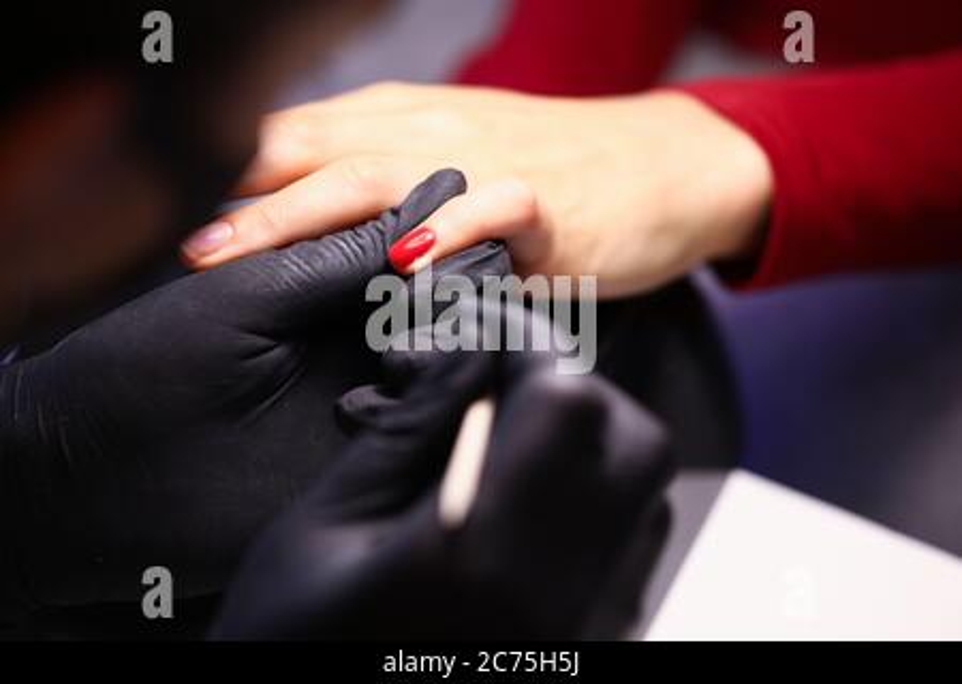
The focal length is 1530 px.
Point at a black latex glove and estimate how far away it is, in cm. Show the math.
Position in the image: (511, 537)
Endpoints: (225, 601), (665, 456)
Span in pixels = √((665 − 225)² + (601 − 456)²) = 463 px
Actual span ≈ 11.0 cm
Depth = focal length × actual span / span in pixels = 1530 × 11.0 / 463 = 36.3 cm
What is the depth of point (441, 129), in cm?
51.0
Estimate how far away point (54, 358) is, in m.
0.428
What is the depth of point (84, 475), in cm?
42.6
